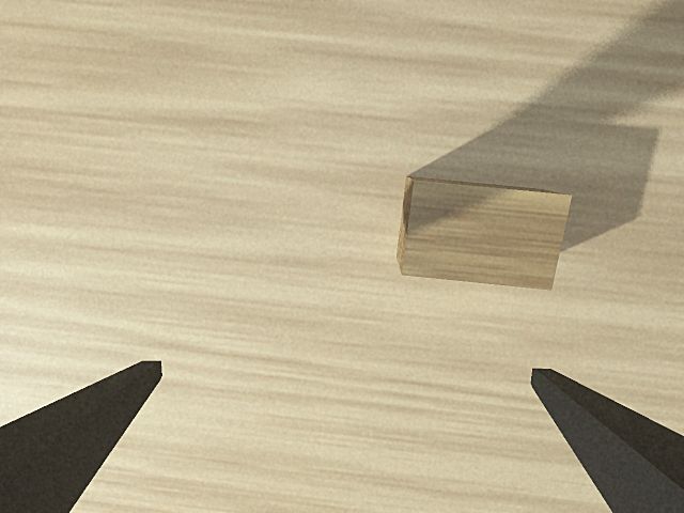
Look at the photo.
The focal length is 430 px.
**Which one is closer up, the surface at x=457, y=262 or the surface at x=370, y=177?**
the surface at x=457, y=262

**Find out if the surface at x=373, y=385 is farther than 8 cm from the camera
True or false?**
true

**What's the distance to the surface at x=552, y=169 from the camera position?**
15.5 cm

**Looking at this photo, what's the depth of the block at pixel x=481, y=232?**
13.5 cm

